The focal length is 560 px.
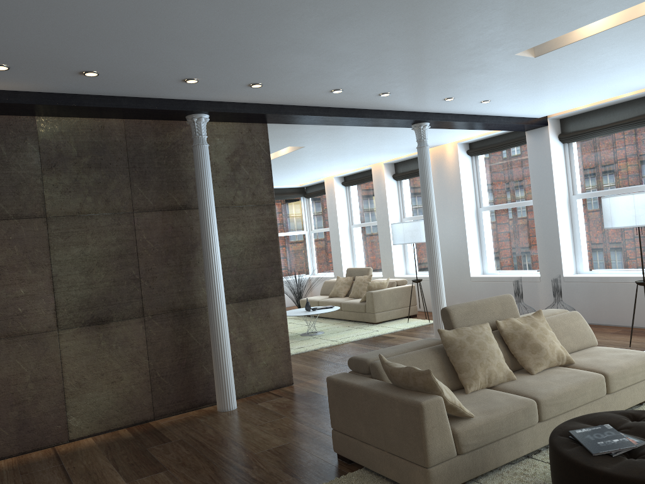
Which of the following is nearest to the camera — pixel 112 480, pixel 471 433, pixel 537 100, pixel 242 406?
pixel 471 433

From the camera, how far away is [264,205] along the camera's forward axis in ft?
20.0

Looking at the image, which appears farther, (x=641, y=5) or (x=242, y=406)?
(x=242, y=406)

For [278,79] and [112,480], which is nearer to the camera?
[112,480]

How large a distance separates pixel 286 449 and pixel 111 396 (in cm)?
190

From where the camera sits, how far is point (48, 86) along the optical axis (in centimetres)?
444

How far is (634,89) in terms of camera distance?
22.2ft

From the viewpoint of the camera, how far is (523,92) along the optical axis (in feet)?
20.9

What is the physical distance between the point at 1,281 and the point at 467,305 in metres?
3.88

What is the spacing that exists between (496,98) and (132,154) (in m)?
4.10

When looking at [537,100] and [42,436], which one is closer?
[42,436]

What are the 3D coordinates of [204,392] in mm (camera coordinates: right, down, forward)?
(-1189, 1519, 5623)

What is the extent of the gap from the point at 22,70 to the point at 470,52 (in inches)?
138

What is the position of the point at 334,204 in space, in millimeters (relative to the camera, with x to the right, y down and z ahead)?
(272, -874, 13023)

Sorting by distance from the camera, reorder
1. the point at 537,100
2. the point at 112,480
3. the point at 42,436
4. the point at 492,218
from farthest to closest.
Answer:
the point at 492,218, the point at 537,100, the point at 42,436, the point at 112,480

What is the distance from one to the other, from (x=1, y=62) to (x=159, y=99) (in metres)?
1.45

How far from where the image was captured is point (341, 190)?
13.1 m

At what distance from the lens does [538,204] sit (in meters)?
8.42

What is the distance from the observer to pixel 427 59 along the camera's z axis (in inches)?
187

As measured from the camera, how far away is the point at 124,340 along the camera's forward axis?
5237 millimetres

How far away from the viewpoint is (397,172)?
11.5 metres

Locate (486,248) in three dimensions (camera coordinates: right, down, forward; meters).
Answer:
(2.86, 0.12, 9.75)

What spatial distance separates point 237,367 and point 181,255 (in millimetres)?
1305
